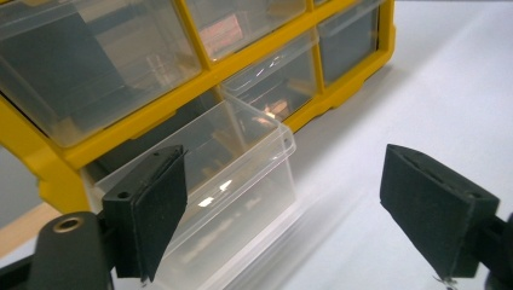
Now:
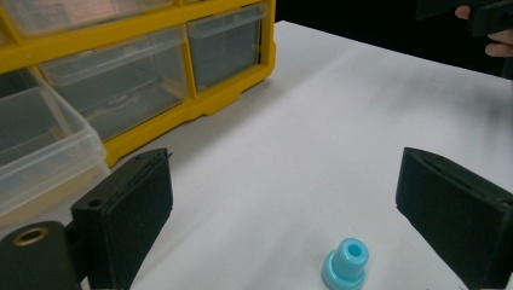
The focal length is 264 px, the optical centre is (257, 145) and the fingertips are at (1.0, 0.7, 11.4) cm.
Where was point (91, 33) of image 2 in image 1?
[251, 50]
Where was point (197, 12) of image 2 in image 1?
[325, 13]
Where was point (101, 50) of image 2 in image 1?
[257, 63]
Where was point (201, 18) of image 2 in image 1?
[328, 18]
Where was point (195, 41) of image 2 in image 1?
[323, 40]
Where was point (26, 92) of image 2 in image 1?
[218, 104]
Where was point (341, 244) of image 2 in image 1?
out of view
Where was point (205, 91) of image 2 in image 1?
[330, 85]
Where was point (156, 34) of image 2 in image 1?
[295, 41]
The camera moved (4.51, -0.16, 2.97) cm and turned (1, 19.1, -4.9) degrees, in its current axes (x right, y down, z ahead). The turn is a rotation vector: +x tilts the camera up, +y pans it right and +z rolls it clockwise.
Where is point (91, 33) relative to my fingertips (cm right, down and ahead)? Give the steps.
Same point in image 1: (251, 50)
Lens distortion: small
Corrected for the turn = (251, 50) rotated by (-1, -19.1, 4.9) degrees = (168, 46)
Shift in x = 168 − 91 = 77 px
Pixels from centre = 168 − 257 = -89 px
Depth = (focal length × move right − pixels from centre × move ahead) / shift = (264 × 4.51 − (-89) × 2.97) / 77 = (1190.64 − (-264.33)) / 77 = 1454.97 / 77 = 18.9 cm
Right of the camera ≈ -12.1 cm
Down from the camera ≈ -8.1 cm
From the fingertips = (right, down, depth) − fingertips = (-12.1, -8.1, 18.9) − (1.0, 0.7, 11.4) = (-13.1, -8.8, 7.5) cm
Between the fingers? no
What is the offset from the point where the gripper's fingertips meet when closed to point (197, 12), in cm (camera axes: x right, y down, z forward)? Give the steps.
Same point in image 1: (325, 13)
Lens distortion: small
Corrected for the turn = (325, 13) rotated by (-1, -19.1, 4.9) degrees = (246, 25)
Shift in x = 246 − 197 = 49 px
Pixels from centre = 246 − 257 = -11 px
Depth = (focal length × move right − pixels from centre × move ahead) / shift = (264 × 4.51 − (-11) × 2.97) / 49 = (1190.64 − (-32.67)) / 49 = 1223.31 / 49 = 25.0 cm
Right of the camera = (x − centre x) × depth / focal length = (197 − 257) × 25.0 / 264 = -5.7 cm
Down from the camera = (y − centre y) × depth / focal length = (12 − 145) × 25.0 / 264 = -12.6 cm
From the fingertips = (right, down, depth) − fingertips = (-5.7, -12.6, 25.0) − (1.0, 0.7, 11.4) = (-6.7, -13.3, 13.6) cm
Between the fingers? no
